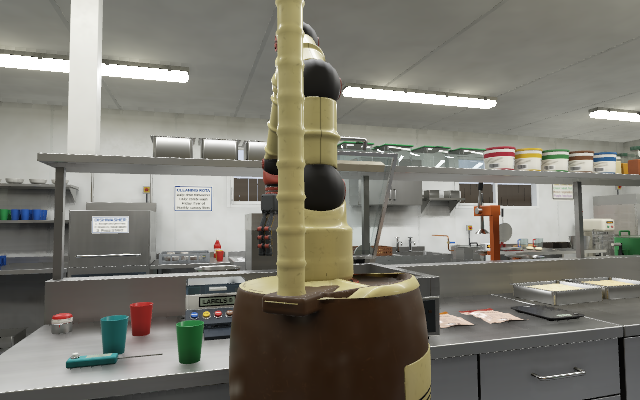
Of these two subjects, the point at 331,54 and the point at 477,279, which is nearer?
the point at 477,279

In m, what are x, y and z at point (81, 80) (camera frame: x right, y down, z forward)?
(-0.947, -0.474, 1.656)

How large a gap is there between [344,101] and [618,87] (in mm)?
2537

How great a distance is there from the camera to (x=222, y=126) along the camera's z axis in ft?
15.608

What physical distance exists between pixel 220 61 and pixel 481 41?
1.883 metres

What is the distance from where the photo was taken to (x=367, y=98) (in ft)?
13.539

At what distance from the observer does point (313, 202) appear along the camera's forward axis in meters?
0.826

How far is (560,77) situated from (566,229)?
334.8cm

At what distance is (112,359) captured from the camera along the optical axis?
3.633ft

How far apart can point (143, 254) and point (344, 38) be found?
8.452ft

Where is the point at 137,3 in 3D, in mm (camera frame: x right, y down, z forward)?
(-1016, -1094, 2322)

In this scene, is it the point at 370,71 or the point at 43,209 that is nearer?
the point at 370,71

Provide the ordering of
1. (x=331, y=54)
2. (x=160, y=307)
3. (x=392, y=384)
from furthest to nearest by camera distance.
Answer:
(x=331, y=54) → (x=160, y=307) → (x=392, y=384)

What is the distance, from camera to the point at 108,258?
371.1cm

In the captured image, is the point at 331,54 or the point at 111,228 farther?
the point at 111,228

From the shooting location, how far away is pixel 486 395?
1319 mm

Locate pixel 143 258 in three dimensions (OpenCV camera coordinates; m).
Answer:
(-1.606, 0.532, 3.795)

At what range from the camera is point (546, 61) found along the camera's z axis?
321.1 centimetres

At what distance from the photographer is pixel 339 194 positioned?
2.783ft

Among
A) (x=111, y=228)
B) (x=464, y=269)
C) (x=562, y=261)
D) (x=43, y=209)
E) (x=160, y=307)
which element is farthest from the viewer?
(x=43, y=209)

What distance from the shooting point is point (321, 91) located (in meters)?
0.846

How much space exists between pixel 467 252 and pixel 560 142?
2.610 m

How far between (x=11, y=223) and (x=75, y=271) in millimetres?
1099
